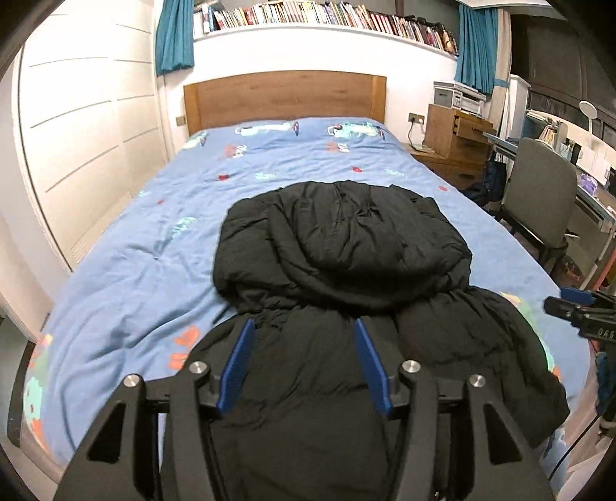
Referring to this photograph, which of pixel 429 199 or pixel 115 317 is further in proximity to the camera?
pixel 429 199

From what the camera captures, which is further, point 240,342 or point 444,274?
point 444,274

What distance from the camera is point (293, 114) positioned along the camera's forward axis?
5.096 feet

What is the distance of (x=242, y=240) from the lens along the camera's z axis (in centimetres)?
39.2

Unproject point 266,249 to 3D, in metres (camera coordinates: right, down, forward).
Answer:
(-0.060, -0.016, 0.374)

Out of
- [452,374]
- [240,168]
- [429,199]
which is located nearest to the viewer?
[452,374]

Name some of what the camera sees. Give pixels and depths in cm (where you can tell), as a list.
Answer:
- grey chair (539, 200)
- bed (153, 239): 51.2 cm
- large black puffer jacket (346, 269): 30.3 cm
- wooden headboard (285, 96): 146.2 cm
- wooden bedside cabinet (454, 142): 142.2 cm

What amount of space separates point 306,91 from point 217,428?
6.266ft

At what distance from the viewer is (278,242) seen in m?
0.369

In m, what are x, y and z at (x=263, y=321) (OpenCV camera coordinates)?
(-0.059, 0.088, 0.328)

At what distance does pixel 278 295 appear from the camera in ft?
1.143

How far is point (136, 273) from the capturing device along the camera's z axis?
16.84 inches

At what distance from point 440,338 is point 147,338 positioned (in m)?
0.464

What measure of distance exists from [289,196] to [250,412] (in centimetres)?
34.1

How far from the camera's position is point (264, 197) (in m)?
0.491

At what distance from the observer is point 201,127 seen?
152.5cm

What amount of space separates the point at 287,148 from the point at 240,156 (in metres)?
0.249

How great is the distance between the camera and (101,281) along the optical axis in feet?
1.273
